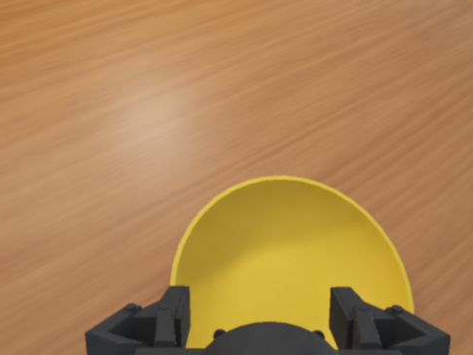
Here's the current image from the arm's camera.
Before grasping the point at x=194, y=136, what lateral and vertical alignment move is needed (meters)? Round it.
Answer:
About 0.05 metres left and 0.08 metres up.
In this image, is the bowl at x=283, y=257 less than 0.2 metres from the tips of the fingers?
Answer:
Yes.
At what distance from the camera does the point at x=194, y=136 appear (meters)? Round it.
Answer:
0.32 metres, roughly.
